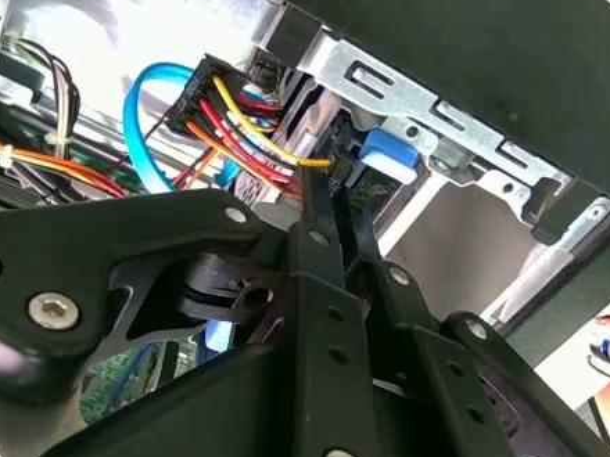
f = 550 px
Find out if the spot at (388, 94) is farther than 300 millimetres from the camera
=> No
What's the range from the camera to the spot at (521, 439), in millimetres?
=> 101 millimetres
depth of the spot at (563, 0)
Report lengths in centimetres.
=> 12.4 centimetres
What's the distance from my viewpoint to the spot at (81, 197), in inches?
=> 10.2 inches
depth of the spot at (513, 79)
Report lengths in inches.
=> 5.2 inches
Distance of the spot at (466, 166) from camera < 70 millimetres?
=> No
